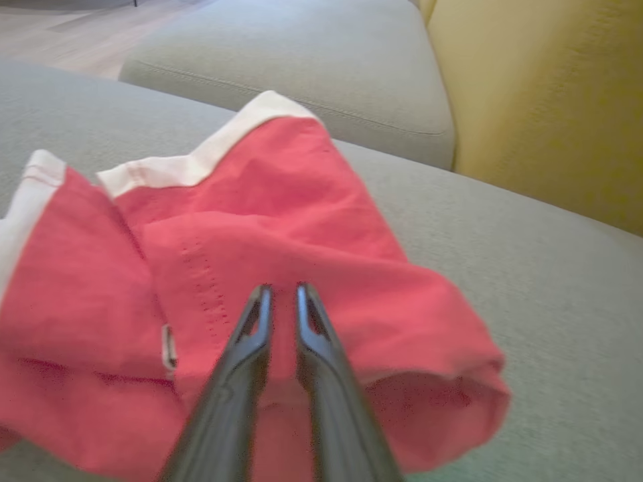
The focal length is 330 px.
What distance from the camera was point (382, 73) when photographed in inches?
22.97

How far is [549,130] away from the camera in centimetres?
44.1

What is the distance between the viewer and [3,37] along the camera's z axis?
48.95 inches

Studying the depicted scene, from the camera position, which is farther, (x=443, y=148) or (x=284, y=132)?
(x=443, y=148)

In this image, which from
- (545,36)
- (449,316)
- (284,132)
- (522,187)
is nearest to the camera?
(449,316)

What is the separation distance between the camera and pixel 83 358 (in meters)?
0.089

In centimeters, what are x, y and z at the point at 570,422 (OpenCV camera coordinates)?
(12.6, 9.2, 17.1)

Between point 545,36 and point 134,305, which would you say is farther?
point 545,36

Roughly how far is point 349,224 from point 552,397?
0.152 m

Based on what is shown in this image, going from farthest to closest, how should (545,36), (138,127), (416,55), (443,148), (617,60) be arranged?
(416,55) → (443,148) → (545,36) → (617,60) → (138,127)

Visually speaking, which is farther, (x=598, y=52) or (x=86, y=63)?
(x=86, y=63)

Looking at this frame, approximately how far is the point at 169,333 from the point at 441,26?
46.92 inches

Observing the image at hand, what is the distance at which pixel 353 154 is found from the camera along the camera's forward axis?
326 mm

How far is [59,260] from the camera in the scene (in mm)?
98

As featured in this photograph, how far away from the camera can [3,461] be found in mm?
100

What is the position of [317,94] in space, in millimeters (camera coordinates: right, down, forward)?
(-8, -217, 509)

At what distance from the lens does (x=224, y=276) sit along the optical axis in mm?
105

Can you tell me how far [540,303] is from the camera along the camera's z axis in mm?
229

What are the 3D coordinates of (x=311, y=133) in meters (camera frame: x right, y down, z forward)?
(-0.005, -0.051, 0.161)

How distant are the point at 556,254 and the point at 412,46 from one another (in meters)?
0.666

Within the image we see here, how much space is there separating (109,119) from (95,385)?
0.262 meters

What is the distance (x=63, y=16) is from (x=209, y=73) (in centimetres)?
173.8

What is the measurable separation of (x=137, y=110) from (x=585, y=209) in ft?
1.849
